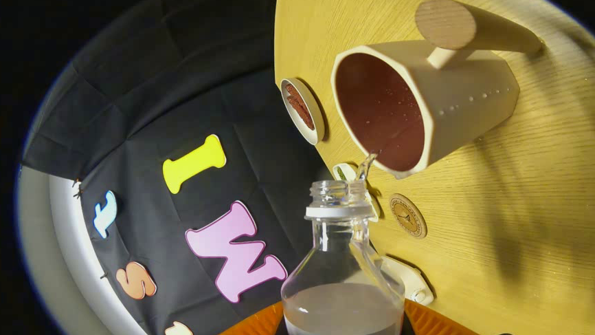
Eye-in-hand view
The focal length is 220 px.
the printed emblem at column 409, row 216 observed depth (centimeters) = 36.7
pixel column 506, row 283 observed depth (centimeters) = 16.3
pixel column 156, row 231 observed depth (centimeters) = 79.5
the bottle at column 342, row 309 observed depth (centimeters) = 7.6
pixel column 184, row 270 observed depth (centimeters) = 73.9
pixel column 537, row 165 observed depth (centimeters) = 10.8
